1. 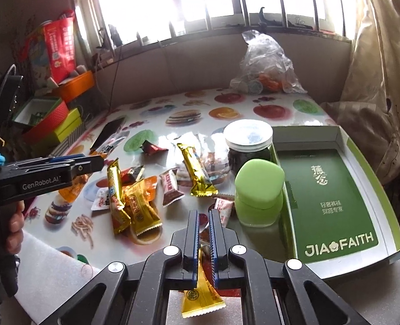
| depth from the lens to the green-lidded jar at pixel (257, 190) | 16 cm |
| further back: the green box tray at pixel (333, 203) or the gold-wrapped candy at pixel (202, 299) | The green box tray |
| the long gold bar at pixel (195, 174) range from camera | 25 cm |
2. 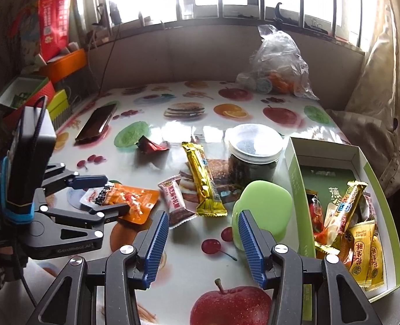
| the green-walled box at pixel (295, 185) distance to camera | 21 cm |
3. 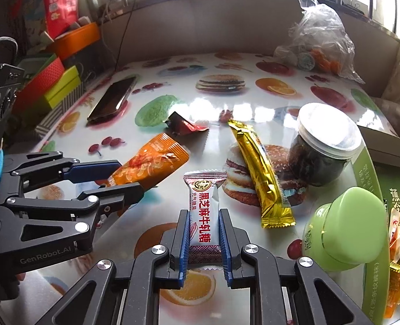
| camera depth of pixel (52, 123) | 35 cm |
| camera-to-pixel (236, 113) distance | 25 cm |
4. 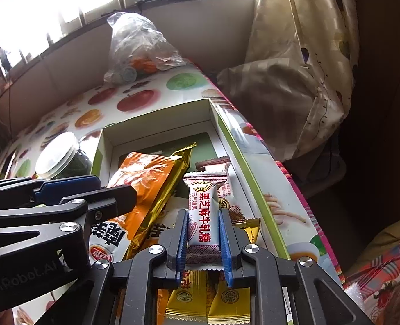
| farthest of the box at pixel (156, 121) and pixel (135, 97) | Pixel (135, 97) |
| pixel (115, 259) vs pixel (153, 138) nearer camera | Pixel (115, 259) |
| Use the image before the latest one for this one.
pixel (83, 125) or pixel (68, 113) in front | Pixel (83, 125) |
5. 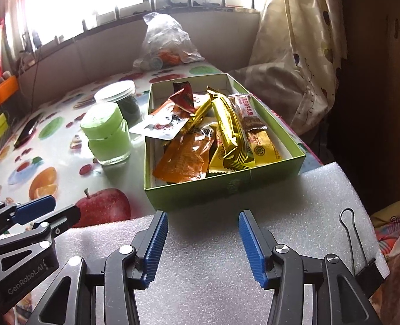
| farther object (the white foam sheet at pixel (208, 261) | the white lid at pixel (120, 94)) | The white lid |
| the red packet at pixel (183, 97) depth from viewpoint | 21 cm |
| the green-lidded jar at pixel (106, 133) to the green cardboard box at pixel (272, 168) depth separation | 3 cm |
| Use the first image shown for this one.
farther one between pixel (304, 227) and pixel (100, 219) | Pixel (100, 219) |
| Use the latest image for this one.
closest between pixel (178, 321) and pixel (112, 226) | Pixel (178, 321) |
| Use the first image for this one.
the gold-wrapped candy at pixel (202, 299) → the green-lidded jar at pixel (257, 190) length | 11 cm |
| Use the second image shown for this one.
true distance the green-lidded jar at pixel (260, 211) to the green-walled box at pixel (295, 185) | 10 cm |
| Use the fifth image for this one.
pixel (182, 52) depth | 46 cm |
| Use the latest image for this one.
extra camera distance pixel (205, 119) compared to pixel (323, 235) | 13 cm |
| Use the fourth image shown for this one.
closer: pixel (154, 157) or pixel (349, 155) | Pixel (154, 157) |
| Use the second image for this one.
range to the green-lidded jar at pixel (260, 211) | 14 cm |
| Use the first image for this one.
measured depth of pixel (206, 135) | 36 cm |
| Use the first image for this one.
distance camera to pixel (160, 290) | 5 cm |
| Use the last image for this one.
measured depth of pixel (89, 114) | 18 cm |
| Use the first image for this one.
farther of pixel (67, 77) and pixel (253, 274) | Pixel (67, 77) |
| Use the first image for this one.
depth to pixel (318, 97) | 57 cm |
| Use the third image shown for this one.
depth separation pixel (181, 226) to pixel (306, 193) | 6 cm |
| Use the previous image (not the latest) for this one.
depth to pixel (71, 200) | 7 cm |
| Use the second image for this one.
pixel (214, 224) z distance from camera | 20 cm |
